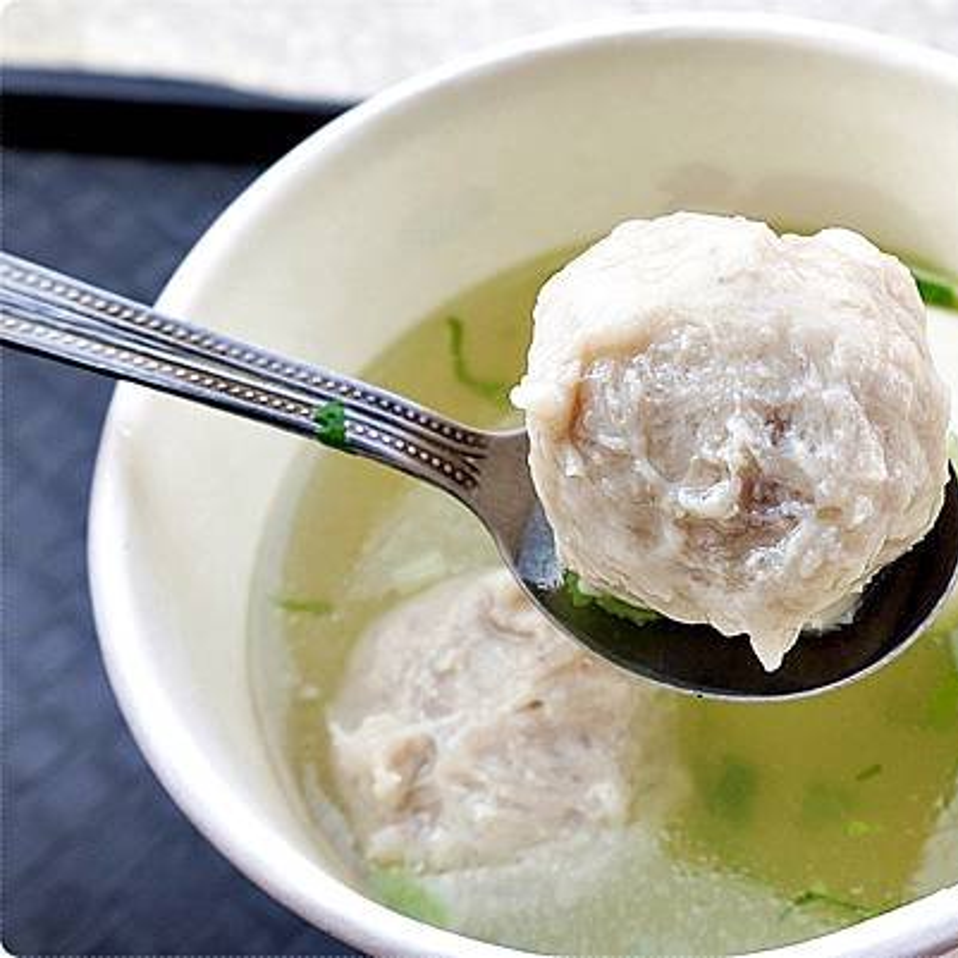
From the image, the width of the pork meatball at (734, 419) is estimated at 0.042 m.
